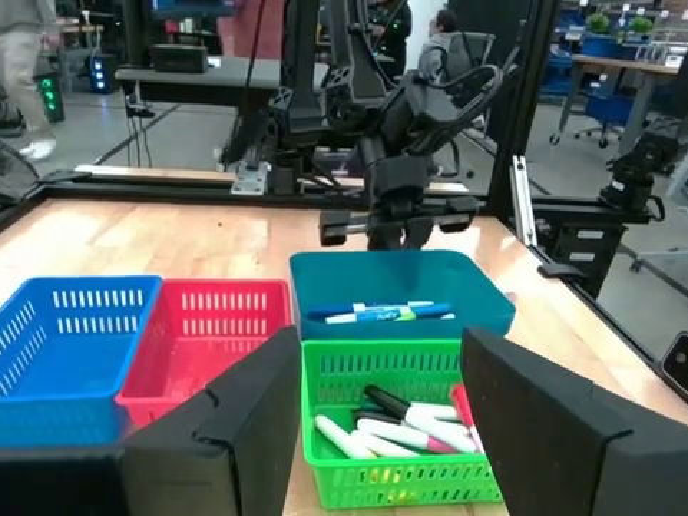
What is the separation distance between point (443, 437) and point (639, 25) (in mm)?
4647

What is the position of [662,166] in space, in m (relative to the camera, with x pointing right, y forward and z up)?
(0.519, 0.761, 0.148)

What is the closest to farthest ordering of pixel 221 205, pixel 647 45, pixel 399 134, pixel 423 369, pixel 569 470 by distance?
1. pixel 569 470
2. pixel 423 369
3. pixel 399 134
4. pixel 221 205
5. pixel 647 45

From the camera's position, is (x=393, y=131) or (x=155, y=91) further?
(x=155, y=91)

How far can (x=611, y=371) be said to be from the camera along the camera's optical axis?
430mm

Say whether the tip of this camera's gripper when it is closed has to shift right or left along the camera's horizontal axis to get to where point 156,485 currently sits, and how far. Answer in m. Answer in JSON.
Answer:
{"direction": "left", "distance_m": 0.024}

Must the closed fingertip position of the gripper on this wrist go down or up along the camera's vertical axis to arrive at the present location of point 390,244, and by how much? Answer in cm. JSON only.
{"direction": "up", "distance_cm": 3.5}

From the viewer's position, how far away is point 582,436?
0.06 m

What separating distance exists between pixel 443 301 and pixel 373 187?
14.4cm

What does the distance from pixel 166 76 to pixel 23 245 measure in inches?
24.19

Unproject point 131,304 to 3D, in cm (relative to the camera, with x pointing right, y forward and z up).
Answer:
(-18.6, 40.0, -4.1)

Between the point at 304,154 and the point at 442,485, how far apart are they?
562 millimetres

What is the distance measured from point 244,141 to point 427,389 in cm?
58.0

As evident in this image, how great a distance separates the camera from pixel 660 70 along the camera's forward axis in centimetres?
361.2

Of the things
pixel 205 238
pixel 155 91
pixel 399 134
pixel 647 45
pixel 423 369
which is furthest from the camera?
pixel 647 45

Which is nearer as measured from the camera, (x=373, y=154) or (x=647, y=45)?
(x=373, y=154)

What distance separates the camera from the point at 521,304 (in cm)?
52.8

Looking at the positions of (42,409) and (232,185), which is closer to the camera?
(42,409)

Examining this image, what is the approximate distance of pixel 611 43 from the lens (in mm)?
3706

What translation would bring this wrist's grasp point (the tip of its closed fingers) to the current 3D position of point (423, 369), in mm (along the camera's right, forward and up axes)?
(53, 246, -65)

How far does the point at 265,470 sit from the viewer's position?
74mm

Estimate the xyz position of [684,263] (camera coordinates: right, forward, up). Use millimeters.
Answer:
(1832, 2510, -27)

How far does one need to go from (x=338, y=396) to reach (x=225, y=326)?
12.9cm

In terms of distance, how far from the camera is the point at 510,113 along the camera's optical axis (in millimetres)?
705

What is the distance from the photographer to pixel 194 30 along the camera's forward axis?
41.59 inches

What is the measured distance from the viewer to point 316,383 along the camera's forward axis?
35.1cm

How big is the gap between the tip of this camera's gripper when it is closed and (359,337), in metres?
0.25
